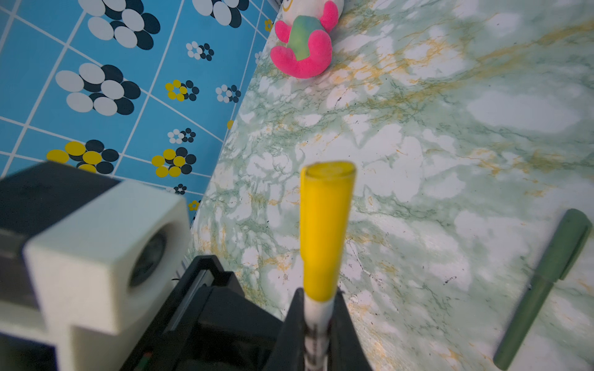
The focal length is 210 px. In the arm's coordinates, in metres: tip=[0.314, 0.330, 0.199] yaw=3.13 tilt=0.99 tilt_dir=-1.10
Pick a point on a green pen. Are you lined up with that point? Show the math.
Green pen: pixel (555, 258)
Going straight down, the gripper lands at: (404, 277)
Error right in the image ≈ 0.123 m
Error up in the image ≈ 0.016 m
Image right, in the arm's axes = (cos(yaw), sin(yaw)) = (cos(3.13), sin(3.13)) = (-1.000, 0.012)
Image up, in the arm's axes = (-sin(yaw), cos(yaw)) = (-0.012, -1.000)
Move = error right · image right + error up · image up = 0.123 · (-1.000, 0.012) + 0.016 · (-0.012, -1.000) = (-0.123, -0.015) m
Goal = tip + move = (0.314, 0.330) + (-0.123, -0.015) = (0.191, 0.315) m
Length of the move = √((-0.123)² + (-0.015)²) = 0.124 m
Lined up (within 0.02 m)? 0.124 ≥ 0.02, so no
